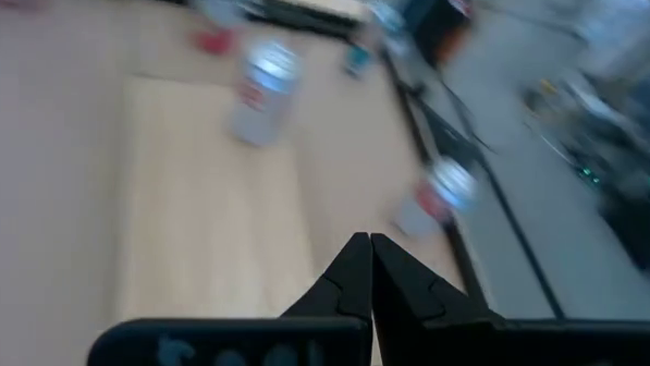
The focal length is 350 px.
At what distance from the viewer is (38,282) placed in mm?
335

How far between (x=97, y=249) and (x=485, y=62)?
3196 mm

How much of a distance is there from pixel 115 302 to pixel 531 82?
11.507 feet

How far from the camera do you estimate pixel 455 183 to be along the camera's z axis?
0.465 m

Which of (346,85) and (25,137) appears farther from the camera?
(346,85)

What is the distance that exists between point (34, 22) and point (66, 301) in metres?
0.417

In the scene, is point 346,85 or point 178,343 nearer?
point 178,343

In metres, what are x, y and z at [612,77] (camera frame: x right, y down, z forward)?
(2.310, -0.845, 2.724)

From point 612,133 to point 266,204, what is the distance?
3.128 m

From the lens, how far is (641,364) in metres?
0.033

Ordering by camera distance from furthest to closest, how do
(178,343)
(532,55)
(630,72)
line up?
1. (532,55)
2. (630,72)
3. (178,343)

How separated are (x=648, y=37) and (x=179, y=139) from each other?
3478mm

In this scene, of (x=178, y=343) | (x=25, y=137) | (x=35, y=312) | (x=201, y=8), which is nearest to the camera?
(x=178, y=343)

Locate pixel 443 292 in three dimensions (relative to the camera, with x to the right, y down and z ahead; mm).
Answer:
(23, 21, 67)

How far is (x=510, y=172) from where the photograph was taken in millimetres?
2277

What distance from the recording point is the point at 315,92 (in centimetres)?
64.6

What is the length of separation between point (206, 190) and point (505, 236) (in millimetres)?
1985

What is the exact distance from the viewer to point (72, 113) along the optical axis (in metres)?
0.456

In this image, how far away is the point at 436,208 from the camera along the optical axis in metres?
0.481

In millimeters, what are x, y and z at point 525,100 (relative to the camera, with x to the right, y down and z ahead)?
(1658, -680, 2843)

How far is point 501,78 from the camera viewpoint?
2874 mm

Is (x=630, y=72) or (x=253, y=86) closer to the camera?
(x=253, y=86)

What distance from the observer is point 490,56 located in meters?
3.009
